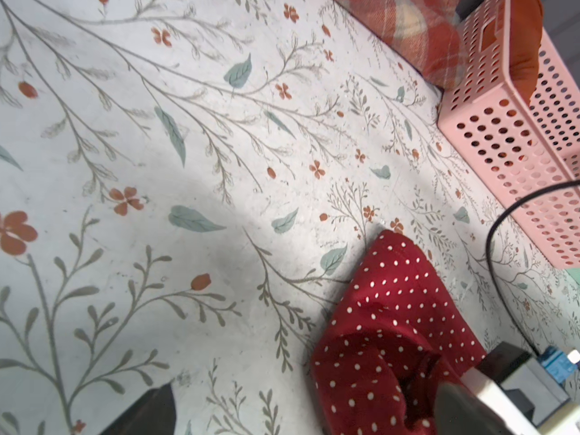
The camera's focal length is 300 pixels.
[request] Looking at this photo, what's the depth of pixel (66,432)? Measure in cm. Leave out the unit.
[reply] 12
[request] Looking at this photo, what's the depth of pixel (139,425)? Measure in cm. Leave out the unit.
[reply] 8
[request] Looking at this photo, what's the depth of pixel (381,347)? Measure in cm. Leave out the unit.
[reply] 19
